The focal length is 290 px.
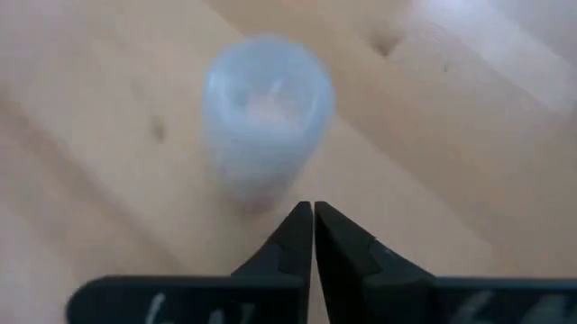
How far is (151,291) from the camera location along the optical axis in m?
0.034

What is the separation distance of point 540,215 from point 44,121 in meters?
0.231

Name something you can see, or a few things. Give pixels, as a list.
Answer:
- pale vial [266, 113]

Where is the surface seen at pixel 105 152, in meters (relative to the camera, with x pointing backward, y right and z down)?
(-0.120, -0.075, -0.004)

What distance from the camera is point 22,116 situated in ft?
0.392

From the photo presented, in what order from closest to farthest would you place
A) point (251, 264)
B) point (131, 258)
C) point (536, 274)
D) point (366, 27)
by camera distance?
point (251, 264)
point (131, 258)
point (536, 274)
point (366, 27)

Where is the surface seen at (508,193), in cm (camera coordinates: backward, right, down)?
(-14.3, 11.1, 1.5)

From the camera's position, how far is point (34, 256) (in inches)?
4.06

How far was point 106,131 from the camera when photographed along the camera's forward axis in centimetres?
12.3

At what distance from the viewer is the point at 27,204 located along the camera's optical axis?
0.356ft

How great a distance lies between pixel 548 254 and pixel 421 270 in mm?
122

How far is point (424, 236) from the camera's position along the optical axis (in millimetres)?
129

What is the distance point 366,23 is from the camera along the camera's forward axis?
0.168 metres

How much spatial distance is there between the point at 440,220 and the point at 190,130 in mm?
120

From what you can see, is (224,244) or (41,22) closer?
(224,244)

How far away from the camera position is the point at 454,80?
164 mm

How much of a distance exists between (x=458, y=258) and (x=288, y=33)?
0.451ft

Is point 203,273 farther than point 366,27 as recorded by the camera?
No
